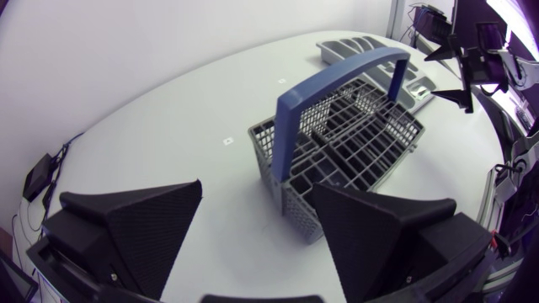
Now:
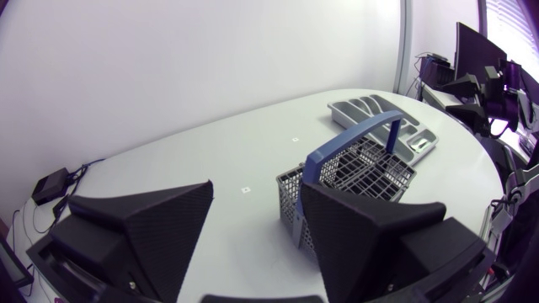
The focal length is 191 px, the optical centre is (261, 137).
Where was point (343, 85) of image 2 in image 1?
[332, 26]
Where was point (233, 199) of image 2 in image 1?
[213, 154]
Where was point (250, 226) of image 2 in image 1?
[234, 185]
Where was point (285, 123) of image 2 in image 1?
[270, 65]
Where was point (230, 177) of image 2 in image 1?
[209, 129]
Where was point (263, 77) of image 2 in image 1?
[242, 19]
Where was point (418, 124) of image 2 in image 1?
[416, 70]
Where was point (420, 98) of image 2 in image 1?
[414, 47]
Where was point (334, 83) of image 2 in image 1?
[323, 24]
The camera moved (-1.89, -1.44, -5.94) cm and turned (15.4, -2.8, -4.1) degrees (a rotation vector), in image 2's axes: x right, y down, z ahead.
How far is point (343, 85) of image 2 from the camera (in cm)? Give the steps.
In image 1: (332, 26)
Lens distortion: too large to triangulate
Depth by eye ≈ 95.7 cm
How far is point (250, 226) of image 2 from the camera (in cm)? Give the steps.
In image 1: (234, 185)
Lens distortion: too large to triangulate
Depth by eye ≈ 34.5 cm
